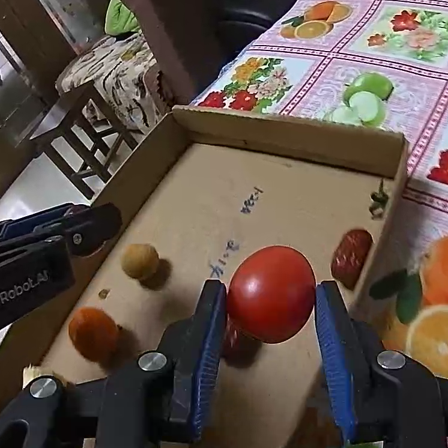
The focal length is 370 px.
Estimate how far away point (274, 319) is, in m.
0.117
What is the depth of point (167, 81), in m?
1.461
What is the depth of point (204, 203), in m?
0.272
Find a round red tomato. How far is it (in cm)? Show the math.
Position in the image: (271, 302)
Endpoints: (249, 336), (295, 249)
Apparent span = √((295 - 249)² + (336 - 249)²) = 98 px
Real span ≈ 3.4 cm
Depth = focal length · real span / apparent span = 370 · 3.4 / 98 = 12.8 cm
